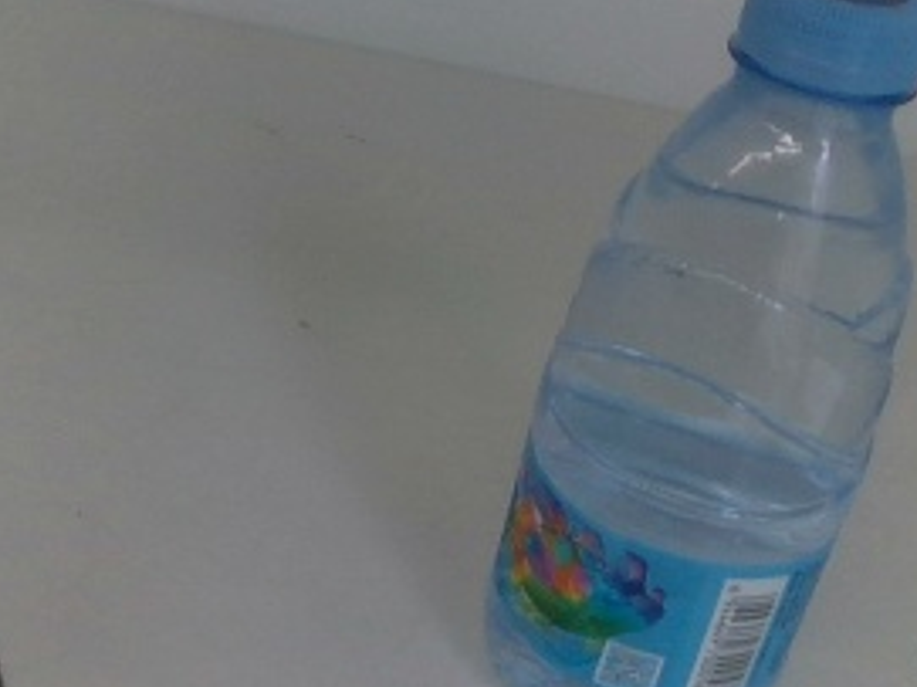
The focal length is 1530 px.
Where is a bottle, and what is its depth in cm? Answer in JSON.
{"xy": [712, 394], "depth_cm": 26.6}
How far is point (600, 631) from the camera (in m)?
0.291
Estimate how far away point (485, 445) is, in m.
0.408
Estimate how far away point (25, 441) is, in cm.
37.2
